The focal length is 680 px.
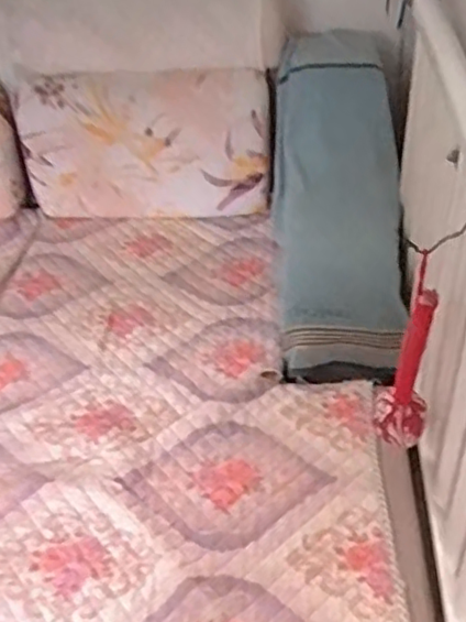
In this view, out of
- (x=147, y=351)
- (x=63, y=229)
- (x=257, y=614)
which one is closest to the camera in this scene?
(x=257, y=614)

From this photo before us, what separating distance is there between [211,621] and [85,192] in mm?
965

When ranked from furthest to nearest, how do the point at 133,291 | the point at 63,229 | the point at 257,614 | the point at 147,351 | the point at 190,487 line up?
the point at 63,229
the point at 133,291
the point at 147,351
the point at 190,487
the point at 257,614

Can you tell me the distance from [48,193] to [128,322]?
1.338 ft

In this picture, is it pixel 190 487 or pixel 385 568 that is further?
pixel 190 487

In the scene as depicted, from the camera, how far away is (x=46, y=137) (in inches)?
58.04

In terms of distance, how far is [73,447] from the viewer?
112.4 centimetres

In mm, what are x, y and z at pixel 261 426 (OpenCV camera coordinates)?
(47, 192, 1134)

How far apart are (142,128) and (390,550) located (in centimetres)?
98.7

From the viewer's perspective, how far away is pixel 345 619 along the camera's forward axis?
88.8cm

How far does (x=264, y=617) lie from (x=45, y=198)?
104.6cm

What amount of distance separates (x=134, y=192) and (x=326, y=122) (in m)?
0.471

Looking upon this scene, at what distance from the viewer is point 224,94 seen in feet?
4.715

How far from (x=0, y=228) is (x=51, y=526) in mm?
785

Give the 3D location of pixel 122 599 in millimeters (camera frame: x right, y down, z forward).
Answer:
(-149, 390, 931)

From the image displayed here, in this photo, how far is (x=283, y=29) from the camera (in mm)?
1458

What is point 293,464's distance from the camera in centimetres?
107.4

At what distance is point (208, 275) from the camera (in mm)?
1459

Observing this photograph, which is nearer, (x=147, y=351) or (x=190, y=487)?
(x=190, y=487)

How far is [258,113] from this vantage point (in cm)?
144.8

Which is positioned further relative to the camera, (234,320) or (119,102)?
(119,102)

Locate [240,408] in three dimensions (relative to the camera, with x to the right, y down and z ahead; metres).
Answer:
(0.012, 0.167, 1.165)

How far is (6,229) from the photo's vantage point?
1559 mm
